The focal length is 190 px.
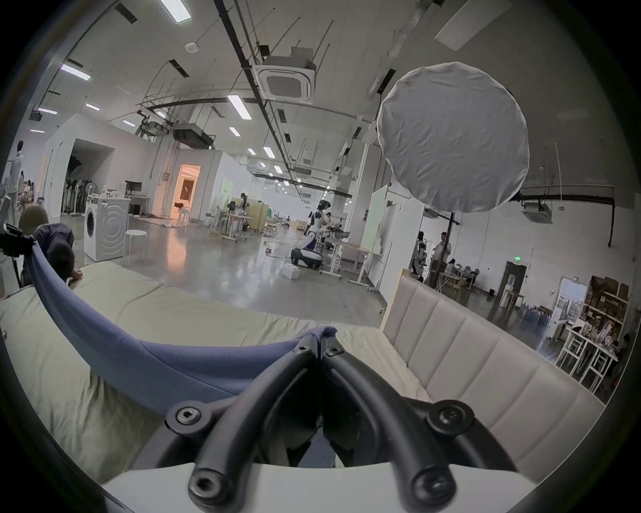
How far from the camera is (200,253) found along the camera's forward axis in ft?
10.762

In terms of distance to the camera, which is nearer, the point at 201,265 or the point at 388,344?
the point at 388,344

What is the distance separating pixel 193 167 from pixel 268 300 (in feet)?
22.385

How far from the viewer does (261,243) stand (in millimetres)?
5534

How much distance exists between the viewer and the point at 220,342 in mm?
611

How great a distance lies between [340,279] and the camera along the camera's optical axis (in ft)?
12.723

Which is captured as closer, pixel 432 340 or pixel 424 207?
pixel 432 340

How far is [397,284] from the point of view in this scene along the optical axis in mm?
971

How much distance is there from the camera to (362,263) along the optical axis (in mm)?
5375

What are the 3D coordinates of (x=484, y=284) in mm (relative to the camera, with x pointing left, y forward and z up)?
(-6807, 5903, -1132)

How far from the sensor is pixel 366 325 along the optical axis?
209.5 centimetres

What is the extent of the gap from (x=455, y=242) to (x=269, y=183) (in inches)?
347.10

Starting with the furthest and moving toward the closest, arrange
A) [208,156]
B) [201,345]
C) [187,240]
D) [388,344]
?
[208,156] → [187,240] → [388,344] → [201,345]

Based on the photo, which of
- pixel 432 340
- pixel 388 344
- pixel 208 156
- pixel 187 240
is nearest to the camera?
pixel 432 340

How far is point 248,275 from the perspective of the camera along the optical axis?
9.342 feet

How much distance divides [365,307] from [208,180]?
266.28 inches

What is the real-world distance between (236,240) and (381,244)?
3.903m

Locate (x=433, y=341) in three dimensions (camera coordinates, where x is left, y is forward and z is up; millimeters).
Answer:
(-431, 597, -324)

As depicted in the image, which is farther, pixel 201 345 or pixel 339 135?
pixel 339 135

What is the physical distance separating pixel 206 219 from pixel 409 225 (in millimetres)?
6337

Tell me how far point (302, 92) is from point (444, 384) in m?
3.954

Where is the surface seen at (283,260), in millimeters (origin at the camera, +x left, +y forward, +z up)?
(866, 4317, -89)

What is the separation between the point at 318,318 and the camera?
79.08 inches
